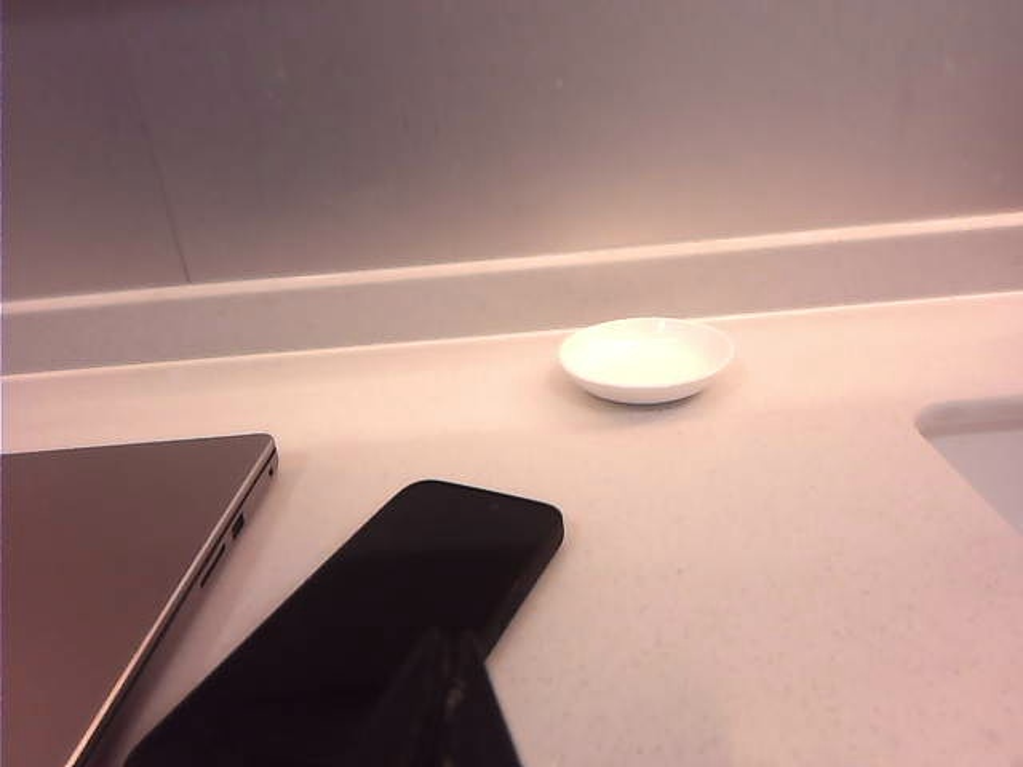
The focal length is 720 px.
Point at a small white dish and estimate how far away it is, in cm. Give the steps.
Pixel: (641, 360)
Endpoints: (561, 361), (729, 361)
Size in pixels = 729 − 561 = 168 px
Physical size ≈ 9.7 cm
Distance from the camera = focal length × physical size / size in pixels = 720 × 9.7 / 168 = 41.6 cm
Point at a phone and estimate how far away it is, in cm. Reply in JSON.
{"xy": [449, 558], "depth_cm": 28.7}
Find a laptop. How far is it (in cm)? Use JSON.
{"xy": [119, 534], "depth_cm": 30.3}
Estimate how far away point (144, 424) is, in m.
0.448
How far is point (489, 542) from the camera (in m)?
0.293
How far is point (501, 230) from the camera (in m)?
0.514
